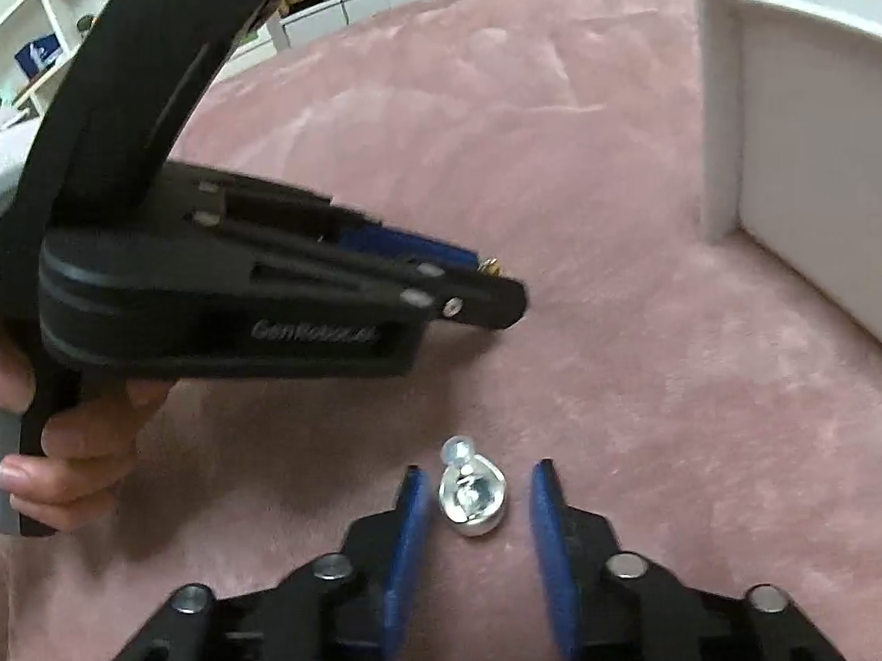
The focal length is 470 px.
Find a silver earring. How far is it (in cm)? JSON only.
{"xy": [471, 498], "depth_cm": 11.8}
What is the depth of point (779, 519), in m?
0.095
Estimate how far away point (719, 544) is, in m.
0.097
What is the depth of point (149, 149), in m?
0.062
